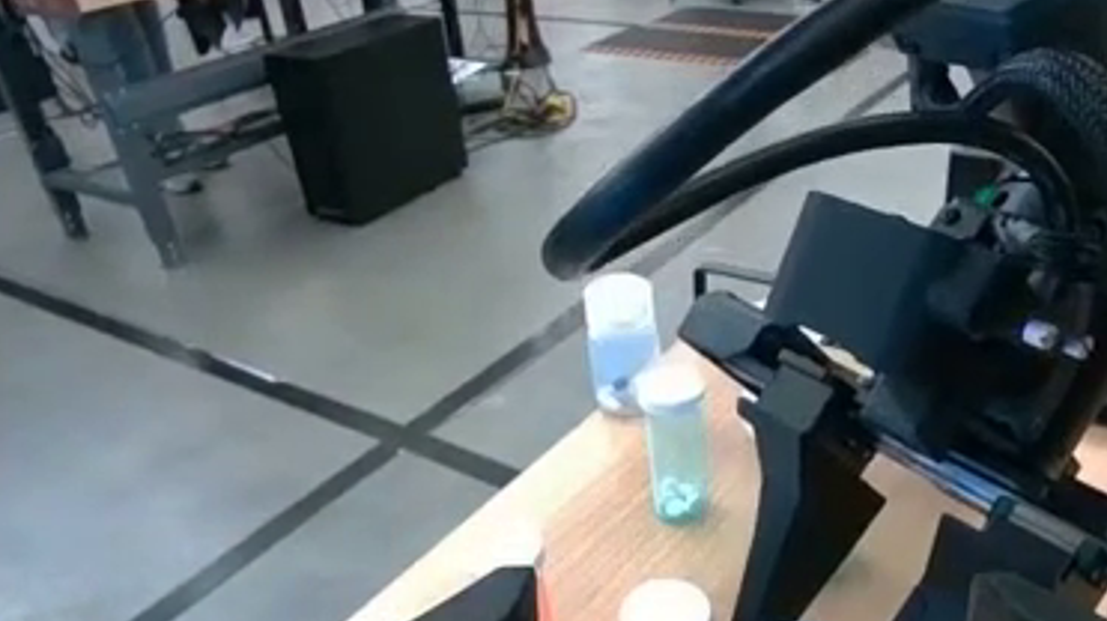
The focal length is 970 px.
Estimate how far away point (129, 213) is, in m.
3.583
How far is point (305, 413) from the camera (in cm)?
241.5
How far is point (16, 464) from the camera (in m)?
2.295
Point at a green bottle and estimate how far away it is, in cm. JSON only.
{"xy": [675, 443], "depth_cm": 38.5}
